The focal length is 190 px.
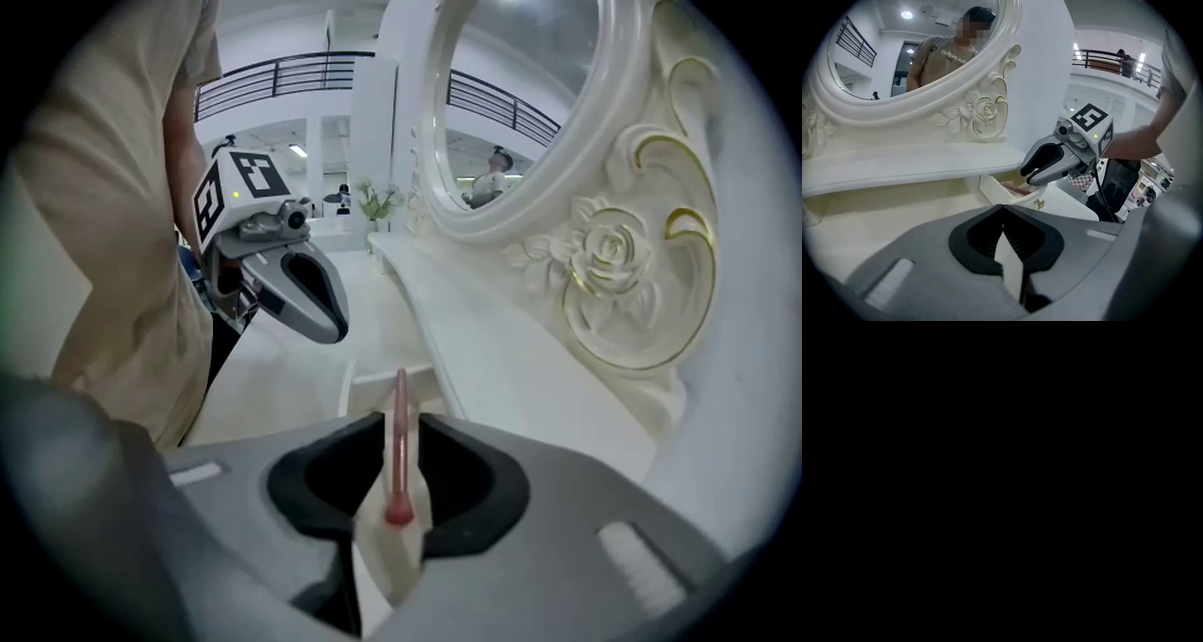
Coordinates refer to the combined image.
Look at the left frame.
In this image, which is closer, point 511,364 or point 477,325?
point 511,364

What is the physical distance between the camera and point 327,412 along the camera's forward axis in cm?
19.4

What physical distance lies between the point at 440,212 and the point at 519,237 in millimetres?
208

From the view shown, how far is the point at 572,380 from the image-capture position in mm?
123

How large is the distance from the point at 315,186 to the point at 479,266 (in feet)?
13.072

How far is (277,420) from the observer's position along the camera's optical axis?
177mm

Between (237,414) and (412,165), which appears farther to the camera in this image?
(412,165)

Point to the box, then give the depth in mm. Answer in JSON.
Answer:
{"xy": [373, 396], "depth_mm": 155}

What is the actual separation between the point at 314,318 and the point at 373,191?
0.600m

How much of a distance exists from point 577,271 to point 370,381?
192mm

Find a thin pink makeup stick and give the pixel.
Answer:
(398, 439)

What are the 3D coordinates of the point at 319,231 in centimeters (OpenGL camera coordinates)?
(-60.3, 65.0, -123.5)

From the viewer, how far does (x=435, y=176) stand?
1.257 ft

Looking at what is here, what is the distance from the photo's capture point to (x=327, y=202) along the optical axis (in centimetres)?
226.3

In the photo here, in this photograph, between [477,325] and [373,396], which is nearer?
[373,396]

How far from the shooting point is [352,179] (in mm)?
971

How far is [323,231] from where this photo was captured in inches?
48.94

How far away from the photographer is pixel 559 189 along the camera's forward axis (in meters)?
0.122

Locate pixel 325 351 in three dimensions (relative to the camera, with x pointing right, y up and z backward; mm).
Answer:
(-116, -47, -273)
